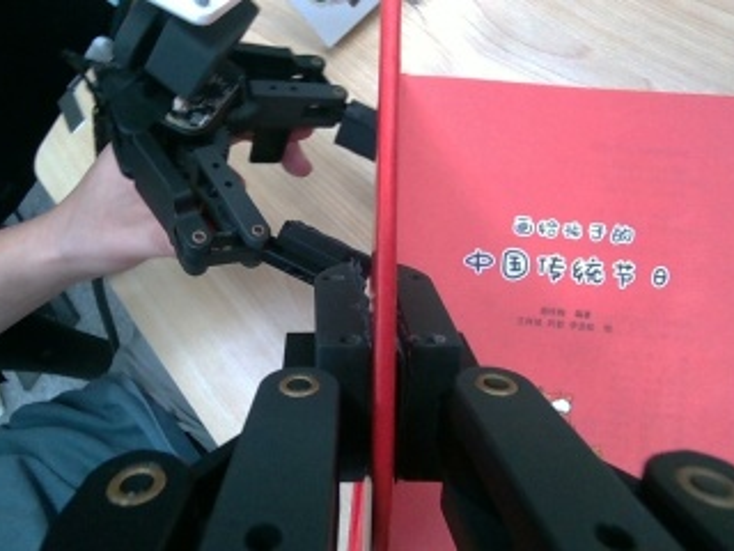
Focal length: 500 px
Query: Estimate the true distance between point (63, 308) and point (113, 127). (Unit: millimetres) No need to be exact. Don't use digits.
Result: one thousand four hundred thirty-seven millimetres
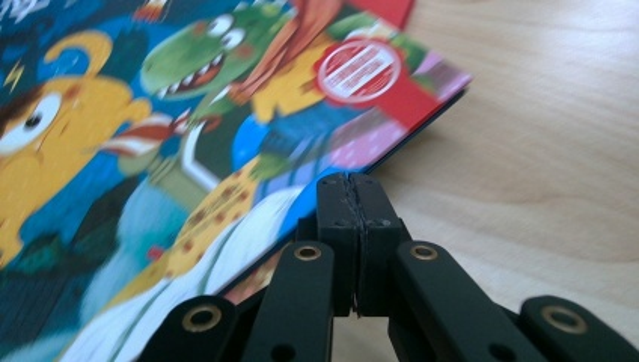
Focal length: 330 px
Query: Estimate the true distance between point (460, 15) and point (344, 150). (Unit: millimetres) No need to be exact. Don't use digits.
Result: one hundred twenty-five millimetres
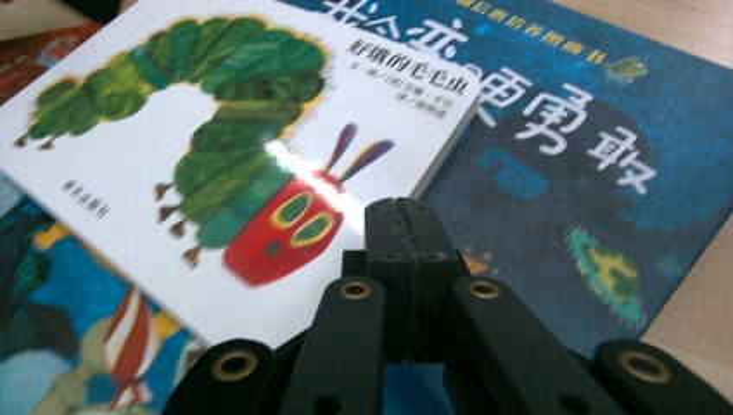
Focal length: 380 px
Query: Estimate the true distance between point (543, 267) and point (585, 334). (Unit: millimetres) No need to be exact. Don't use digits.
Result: twenty-one millimetres
